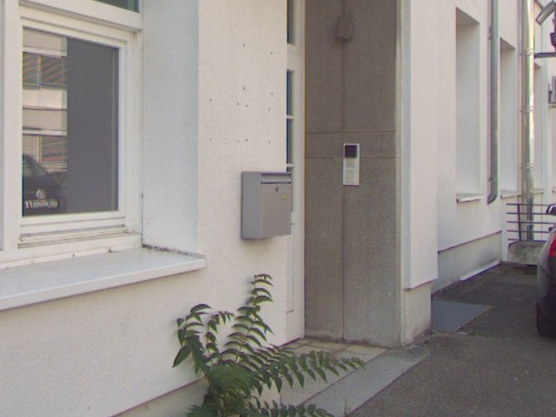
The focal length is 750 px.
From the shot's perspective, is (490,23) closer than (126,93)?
No

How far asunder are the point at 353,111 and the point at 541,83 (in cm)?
1193

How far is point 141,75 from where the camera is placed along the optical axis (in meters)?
3.55

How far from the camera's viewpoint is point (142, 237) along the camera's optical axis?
360cm

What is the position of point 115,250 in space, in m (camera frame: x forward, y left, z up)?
(3.56, 0.78, -0.20)

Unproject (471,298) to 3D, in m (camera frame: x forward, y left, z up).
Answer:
(8.98, -2.12, -0.96)

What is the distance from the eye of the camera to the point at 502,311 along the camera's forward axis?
828 cm

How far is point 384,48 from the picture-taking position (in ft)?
20.6

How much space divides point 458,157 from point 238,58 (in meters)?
8.14

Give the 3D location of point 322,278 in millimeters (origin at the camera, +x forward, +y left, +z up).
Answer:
(6630, -361, -567)

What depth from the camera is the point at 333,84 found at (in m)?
6.48

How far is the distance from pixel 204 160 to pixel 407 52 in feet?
11.2

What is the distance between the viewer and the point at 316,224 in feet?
21.5

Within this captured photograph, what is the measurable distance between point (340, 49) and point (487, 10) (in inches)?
239

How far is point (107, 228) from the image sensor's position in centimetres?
350

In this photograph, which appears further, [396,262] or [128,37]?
[396,262]

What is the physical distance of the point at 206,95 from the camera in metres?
3.56

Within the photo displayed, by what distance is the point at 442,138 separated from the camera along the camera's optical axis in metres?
9.81

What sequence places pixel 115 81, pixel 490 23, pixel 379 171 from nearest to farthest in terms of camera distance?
pixel 115 81
pixel 379 171
pixel 490 23

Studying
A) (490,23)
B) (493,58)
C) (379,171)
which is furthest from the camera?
(493,58)

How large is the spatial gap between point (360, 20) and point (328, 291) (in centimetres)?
220

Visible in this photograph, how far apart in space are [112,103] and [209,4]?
0.65 metres

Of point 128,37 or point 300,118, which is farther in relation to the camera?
point 300,118
